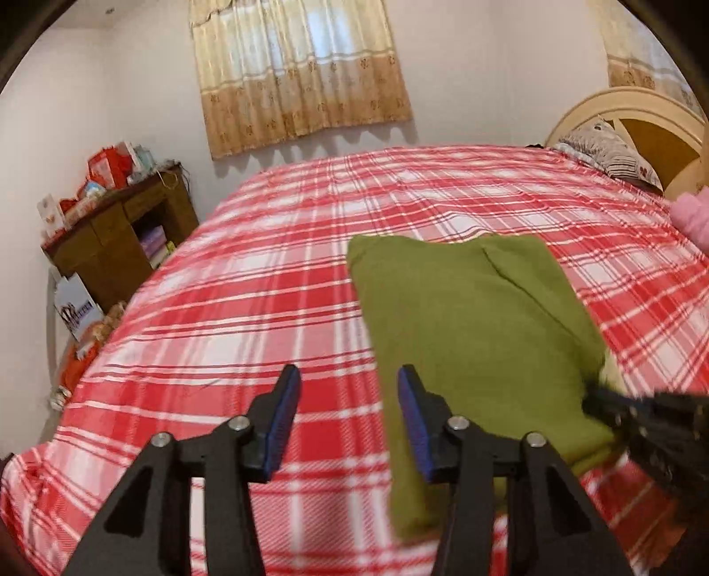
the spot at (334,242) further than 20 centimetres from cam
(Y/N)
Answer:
Y
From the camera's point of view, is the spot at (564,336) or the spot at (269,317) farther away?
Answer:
Probably the spot at (269,317).
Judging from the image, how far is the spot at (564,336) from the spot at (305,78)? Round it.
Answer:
My estimate is 214 centimetres.
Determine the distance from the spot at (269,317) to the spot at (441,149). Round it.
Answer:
Somewhere around 111 centimetres.
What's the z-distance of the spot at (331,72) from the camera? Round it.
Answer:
About 143 centimetres from the camera.
